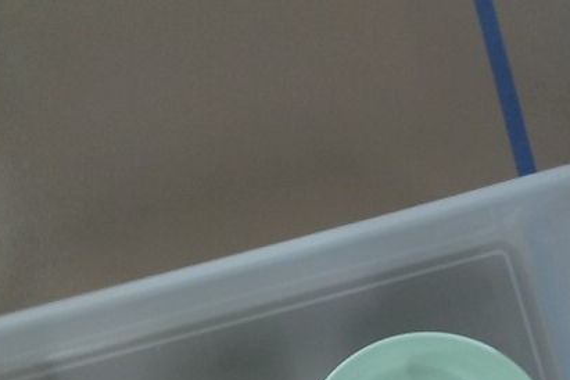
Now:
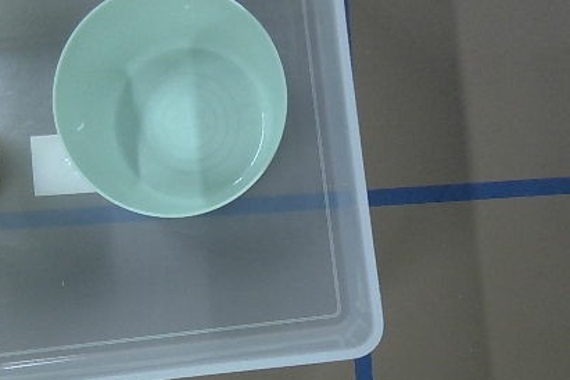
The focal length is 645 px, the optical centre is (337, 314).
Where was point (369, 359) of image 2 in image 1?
out of view
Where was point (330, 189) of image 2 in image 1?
out of view
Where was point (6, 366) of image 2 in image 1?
out of view
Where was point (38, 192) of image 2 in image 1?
out of view
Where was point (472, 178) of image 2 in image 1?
out of view
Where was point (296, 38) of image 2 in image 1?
[518, 335]
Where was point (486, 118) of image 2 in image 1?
out of view
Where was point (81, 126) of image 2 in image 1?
out of view
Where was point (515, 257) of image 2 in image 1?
out of view
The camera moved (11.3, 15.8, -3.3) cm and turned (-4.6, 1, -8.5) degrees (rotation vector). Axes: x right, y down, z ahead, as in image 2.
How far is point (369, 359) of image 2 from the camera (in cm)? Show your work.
Same point in image 1: out of view, so can't triangulate
Depth ≈ 37.9 cm
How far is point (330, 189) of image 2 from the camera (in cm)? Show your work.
Same point in image 1: out of view, so can't triangulate
Depth ≈ 37.7 cm
